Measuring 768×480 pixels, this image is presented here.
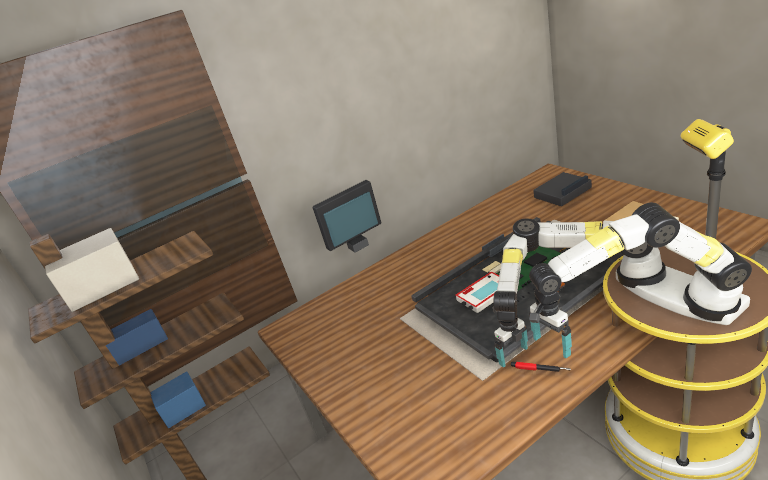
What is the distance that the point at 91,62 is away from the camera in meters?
2.212

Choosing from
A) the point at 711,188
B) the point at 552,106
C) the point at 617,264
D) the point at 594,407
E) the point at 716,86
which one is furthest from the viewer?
the point at 552,106

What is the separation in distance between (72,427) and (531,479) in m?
1.946

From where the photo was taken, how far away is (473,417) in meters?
1.889

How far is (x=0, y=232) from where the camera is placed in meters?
2.444

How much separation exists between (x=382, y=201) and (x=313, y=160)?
0.605 m

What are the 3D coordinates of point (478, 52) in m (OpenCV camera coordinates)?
(0.646, -1.281, 3.644)

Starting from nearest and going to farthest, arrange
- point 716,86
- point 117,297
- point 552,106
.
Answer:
point 117,297 < point 716,86 < point 552,106

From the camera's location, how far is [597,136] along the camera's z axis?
4.028m

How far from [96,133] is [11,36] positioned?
0.518m

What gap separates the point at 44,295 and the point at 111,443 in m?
0.797

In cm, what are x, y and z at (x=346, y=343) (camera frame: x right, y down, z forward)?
(-16.8, 46.3, 238.8)

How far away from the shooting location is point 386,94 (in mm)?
3346

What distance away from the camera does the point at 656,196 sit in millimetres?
2816

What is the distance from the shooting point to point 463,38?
139.29 inches

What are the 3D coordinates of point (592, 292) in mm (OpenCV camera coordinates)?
(894, 225, 2286)

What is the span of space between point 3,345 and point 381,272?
5.358 feet

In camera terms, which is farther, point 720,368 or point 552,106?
point 552,106

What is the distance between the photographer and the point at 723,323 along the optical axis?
5.851 feet

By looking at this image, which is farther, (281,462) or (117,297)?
(281,462)

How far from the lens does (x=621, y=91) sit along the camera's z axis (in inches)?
145.09

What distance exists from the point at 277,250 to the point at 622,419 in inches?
75.09

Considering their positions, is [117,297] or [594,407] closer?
[117,297]
